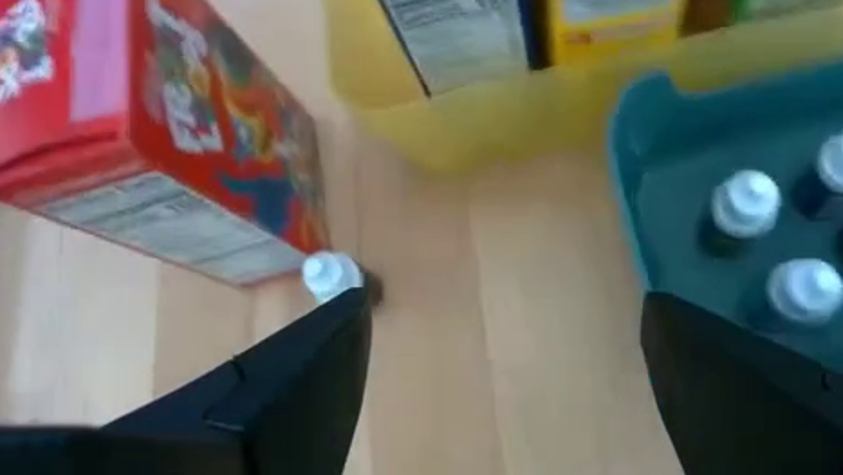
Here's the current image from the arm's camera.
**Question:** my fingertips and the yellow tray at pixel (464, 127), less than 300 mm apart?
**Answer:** yes

